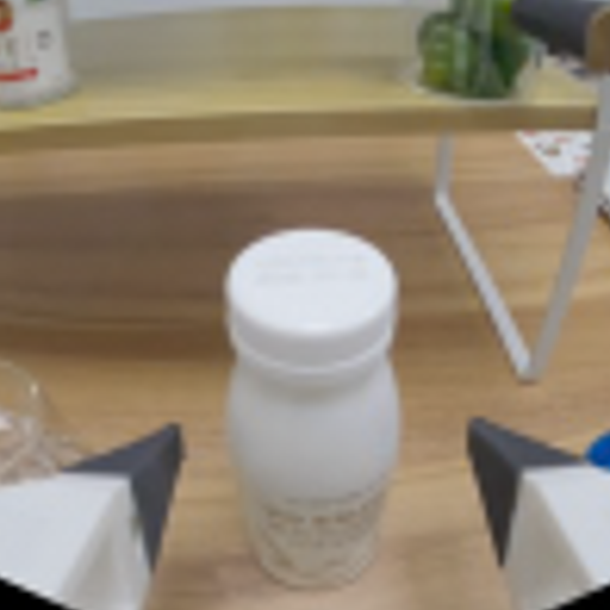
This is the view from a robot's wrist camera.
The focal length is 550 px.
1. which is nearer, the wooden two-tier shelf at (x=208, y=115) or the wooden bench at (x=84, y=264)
the wooden two-tier shelf
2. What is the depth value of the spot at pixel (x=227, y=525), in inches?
9.1 inches
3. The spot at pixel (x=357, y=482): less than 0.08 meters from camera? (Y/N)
N
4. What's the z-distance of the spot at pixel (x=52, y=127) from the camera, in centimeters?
17.3 centimeters
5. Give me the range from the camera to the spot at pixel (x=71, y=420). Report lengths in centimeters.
27.0 centimeters
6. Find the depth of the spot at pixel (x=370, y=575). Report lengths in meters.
0.211 meters
